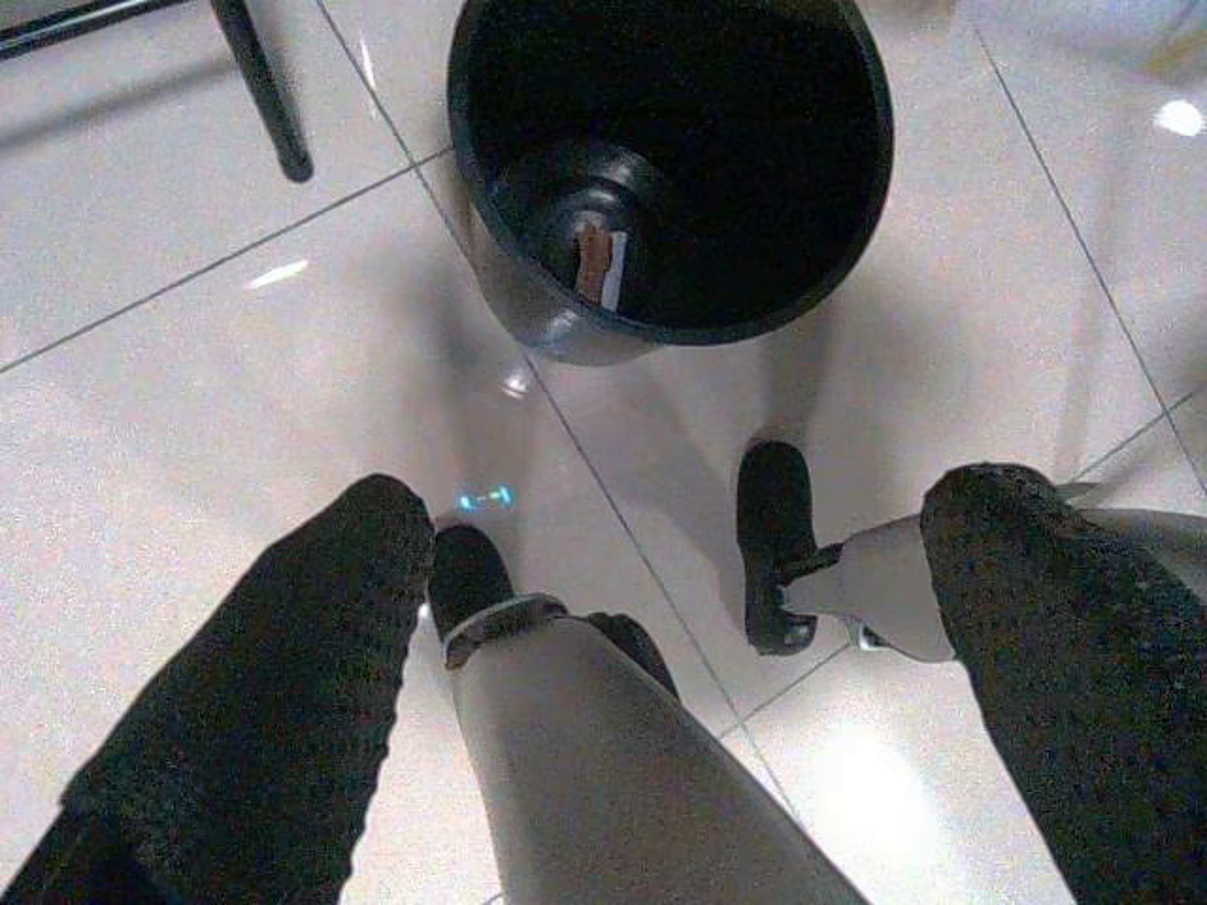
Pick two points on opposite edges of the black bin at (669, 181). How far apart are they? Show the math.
Real size ≈ 23.7 cm
Edges: (466, 181), (887, 181)
Size in pixels = 887 - 466 = 421 px
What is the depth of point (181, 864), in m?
0.054
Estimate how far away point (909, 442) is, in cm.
70.6
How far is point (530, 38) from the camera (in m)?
0.469
